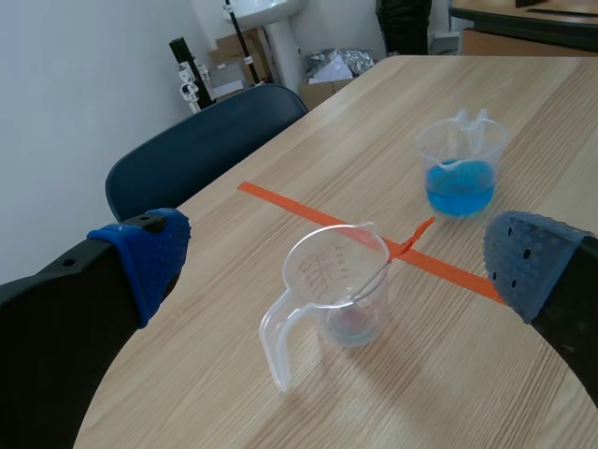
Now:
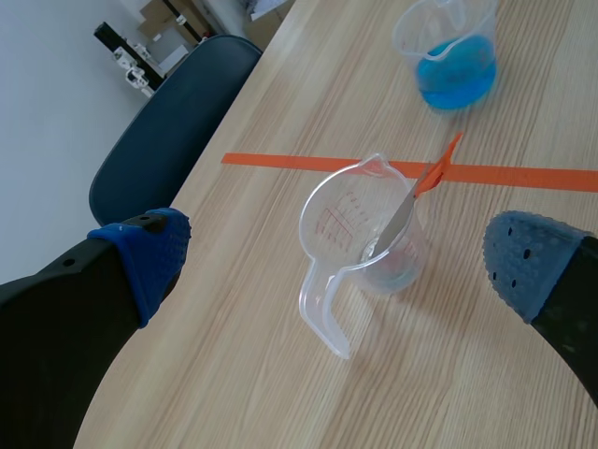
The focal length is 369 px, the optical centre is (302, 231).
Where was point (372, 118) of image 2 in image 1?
[379, 197]
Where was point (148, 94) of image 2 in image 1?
[193, 110]
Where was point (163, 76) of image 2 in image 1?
[213, 99]
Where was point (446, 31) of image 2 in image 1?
[462, 151]
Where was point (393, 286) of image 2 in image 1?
[348, 341]
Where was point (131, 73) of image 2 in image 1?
[186, 86]
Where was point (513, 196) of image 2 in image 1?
[472, 301]
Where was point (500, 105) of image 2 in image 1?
[487, 224]
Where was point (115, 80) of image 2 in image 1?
[170, 87]
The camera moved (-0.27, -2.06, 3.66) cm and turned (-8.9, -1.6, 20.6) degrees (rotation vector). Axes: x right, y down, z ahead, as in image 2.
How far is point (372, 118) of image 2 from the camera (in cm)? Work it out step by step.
Same point in image 1: (379, 197)
Lens distortion: small
Without the rotation = (379, 197) rotated by (8.9, 1.6, -20.6) degrees = (364, 111)
Parallax in x = 364 − 372 = -8 px, too small to triangulate
Depth by eye ≈ 44.5 cm
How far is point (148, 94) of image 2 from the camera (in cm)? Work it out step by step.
Same point in image 1: (193, 110)
Lens distortion: small
Without the rotation = (193, 110) rotated by (8.9, 1.6, -20.6) degrees = (151, 93)
Parallax in x = 151 − 148 = 3 px, too small to triangulate
Depth by eye ≈ 163.5 cm
